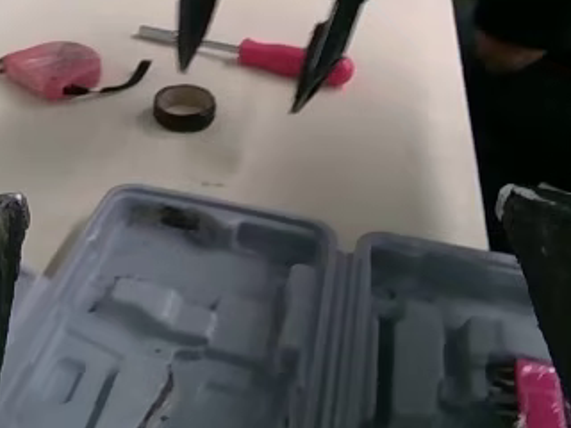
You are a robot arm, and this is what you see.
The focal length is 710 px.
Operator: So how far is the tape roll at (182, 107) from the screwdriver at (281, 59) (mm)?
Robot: 97 mm.
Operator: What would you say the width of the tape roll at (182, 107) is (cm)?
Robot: 3.9 cm.
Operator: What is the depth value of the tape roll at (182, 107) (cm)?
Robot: 46.7 cm.
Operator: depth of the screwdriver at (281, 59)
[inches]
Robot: 20.5 in.
